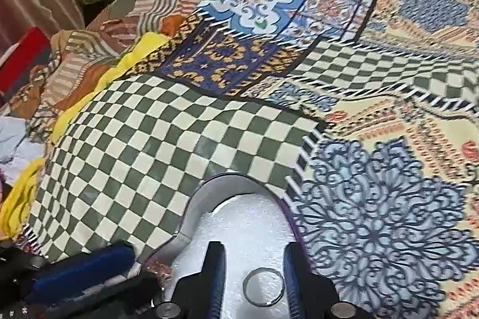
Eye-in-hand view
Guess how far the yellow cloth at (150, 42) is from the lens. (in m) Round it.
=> 0.47 m from the camera.
